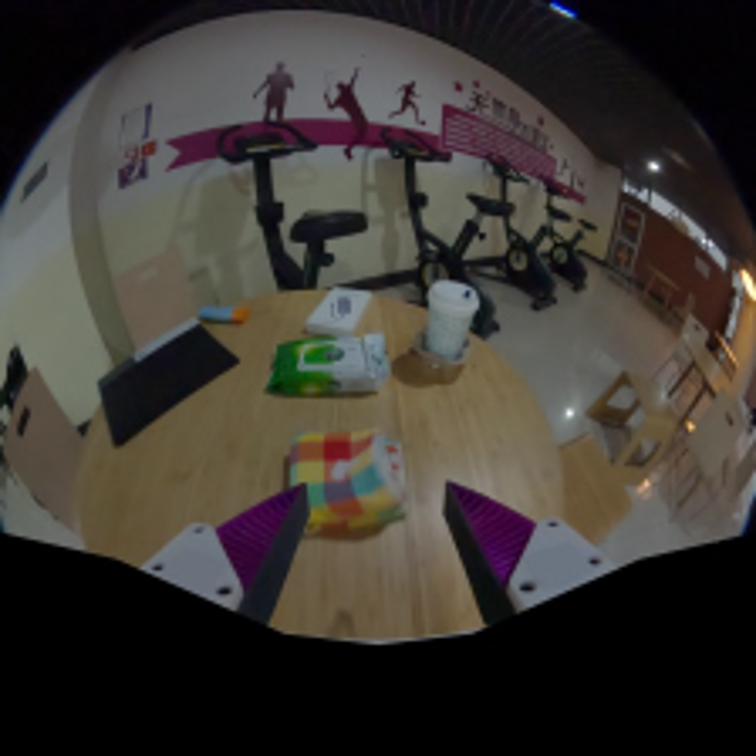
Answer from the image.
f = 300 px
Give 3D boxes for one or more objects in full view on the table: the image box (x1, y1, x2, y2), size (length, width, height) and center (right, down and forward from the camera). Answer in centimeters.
1. colorful checkered cloth: [290, 432, 405, 533], [12.5, 11.9, 6.9], [-4.6, 12.1, 34.4] cm

